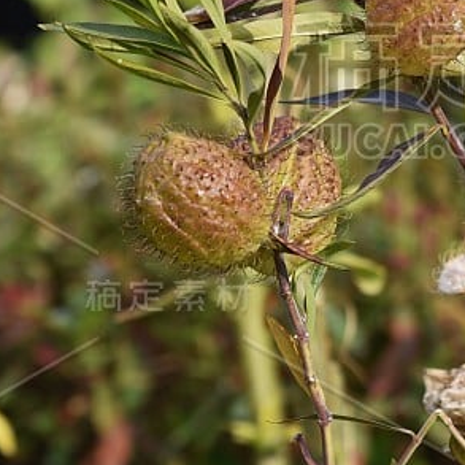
[request] Find the distance between the narrow green leaf at (x=302, y=27) and the camera.
[reply] 0.748 metres
[request] I'm wondering how far the narrow green leaf at (x=302, y=27) is from the spiny seed pod at (x=445, y=3).
[reply] 0.077 metres
[request] Between the surface at (x=427, y=32) and the surface at (x=210, y=232), how far is it?
[reply] 0.108 metres
